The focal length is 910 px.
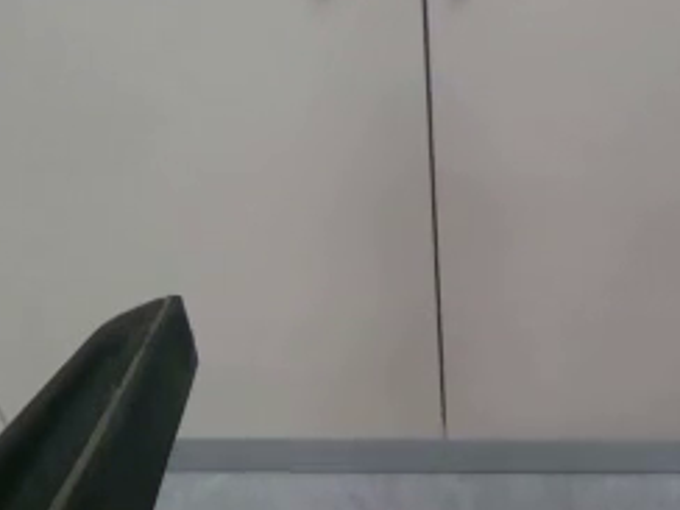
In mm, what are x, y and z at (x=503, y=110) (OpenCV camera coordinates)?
(100, -88, 557)

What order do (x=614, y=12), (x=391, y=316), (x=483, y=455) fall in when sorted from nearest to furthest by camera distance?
(x=614, y=12)
(x=391, y=316)
(x=483, y=455)

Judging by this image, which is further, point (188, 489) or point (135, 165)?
point (188, 489)

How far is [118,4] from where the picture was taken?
1.785ft

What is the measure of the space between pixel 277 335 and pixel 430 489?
0.265 metres

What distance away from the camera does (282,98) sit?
0.569 metres

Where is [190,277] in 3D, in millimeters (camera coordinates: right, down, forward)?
(-104, 17, 668)

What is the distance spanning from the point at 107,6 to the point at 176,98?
2.47 inches

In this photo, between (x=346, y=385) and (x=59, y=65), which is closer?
(x=59, y=65)

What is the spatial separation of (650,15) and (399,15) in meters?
0.142

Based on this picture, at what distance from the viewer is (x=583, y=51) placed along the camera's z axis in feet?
1.733

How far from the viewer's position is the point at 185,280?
2.202ft

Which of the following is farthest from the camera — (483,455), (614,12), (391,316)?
(483,455)

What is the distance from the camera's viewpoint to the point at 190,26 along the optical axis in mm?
548

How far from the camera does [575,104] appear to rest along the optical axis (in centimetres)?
54.9

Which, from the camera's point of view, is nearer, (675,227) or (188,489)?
(675,227)

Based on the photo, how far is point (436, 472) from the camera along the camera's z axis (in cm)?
86.5

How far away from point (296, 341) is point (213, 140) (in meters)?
0.177

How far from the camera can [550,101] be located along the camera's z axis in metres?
0.549

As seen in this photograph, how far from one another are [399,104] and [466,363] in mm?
228

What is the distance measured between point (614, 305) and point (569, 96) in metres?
0.175

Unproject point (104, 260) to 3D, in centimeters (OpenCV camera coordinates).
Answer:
(-16.2, 0.6, 66.4)

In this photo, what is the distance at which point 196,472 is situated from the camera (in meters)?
0.901
